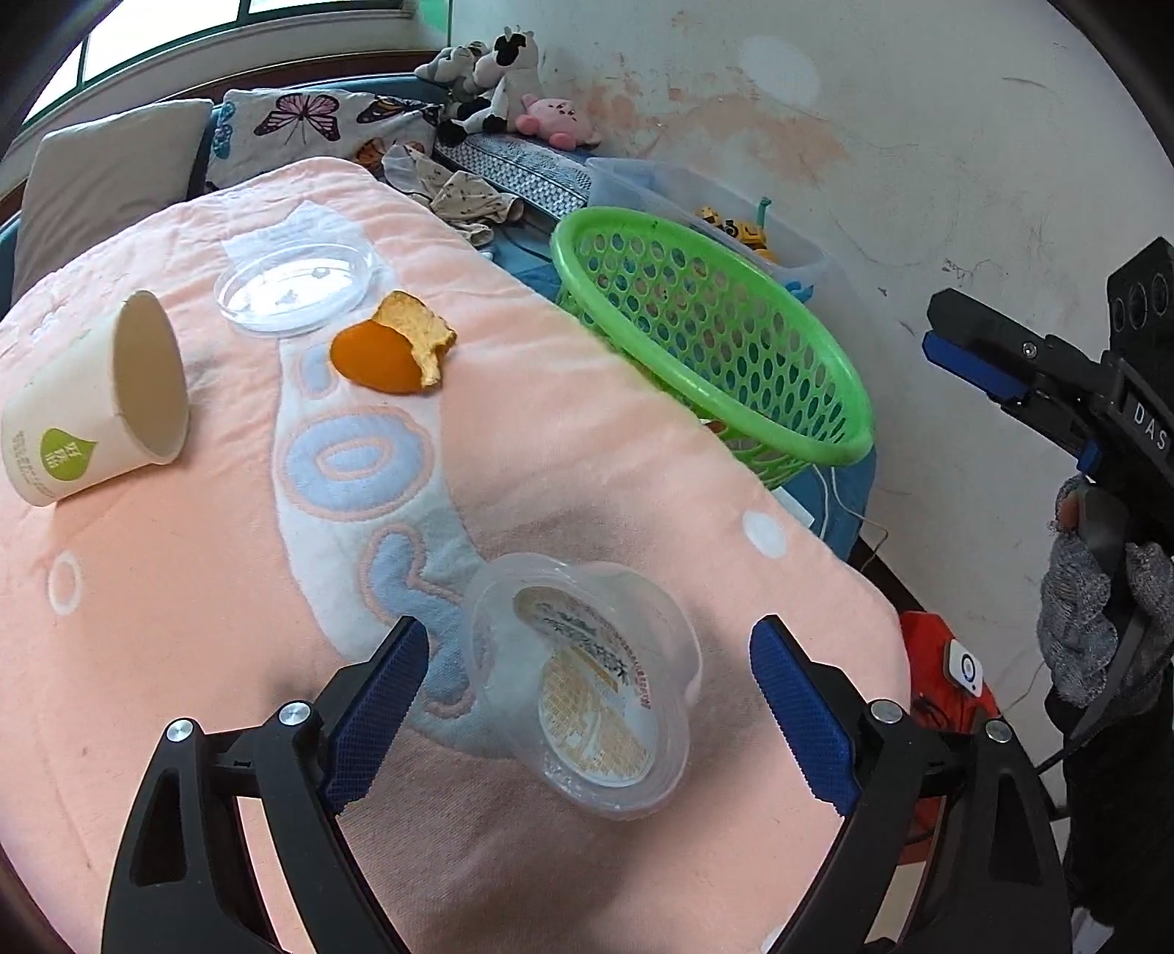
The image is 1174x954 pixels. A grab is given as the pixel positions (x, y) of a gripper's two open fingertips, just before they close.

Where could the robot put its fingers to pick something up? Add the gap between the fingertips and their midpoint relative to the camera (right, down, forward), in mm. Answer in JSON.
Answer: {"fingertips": [[311, 360], [478, 346]], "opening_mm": 76, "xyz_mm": [-82, -64, 176]}

